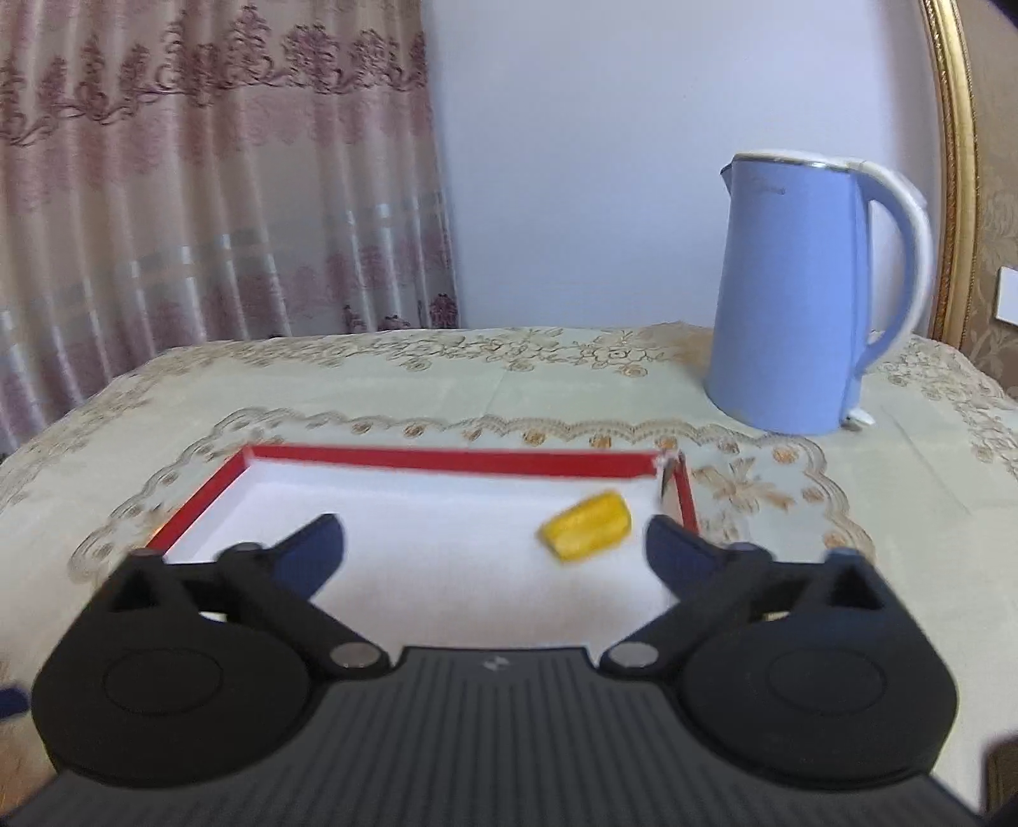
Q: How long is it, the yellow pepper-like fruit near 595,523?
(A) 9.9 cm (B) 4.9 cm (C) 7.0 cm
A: (B)
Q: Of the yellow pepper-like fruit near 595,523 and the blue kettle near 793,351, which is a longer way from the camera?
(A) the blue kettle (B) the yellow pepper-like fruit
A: (A)
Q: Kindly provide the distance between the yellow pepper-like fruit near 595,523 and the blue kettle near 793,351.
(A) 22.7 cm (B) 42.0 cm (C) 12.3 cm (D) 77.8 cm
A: (A)
